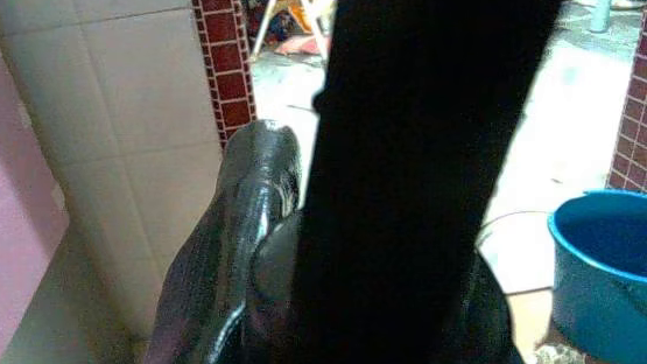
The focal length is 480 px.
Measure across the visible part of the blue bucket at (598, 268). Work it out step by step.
Real size ≈ 32.8 cm
Edges: (598, 190), (598, 357)
Size in pixels = 357 − 190 = 167 px
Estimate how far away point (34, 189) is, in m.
0.663
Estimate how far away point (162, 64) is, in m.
0.797
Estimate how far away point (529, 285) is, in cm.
111.8
